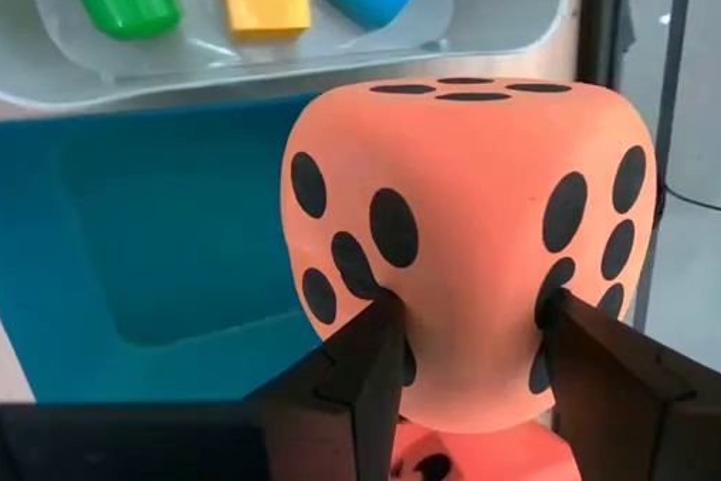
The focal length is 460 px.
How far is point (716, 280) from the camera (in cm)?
177.6
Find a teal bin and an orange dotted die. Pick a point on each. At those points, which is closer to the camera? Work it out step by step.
Teal bin: at (129, 254), depth: about 20.9 cm
Orange dotted die: at (470, 183), depth: about 8.3 cm
Comparison: 8.3 < 20.9
Closer to the camera: orange dotted die
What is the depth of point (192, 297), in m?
0.23
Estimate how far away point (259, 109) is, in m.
0.21
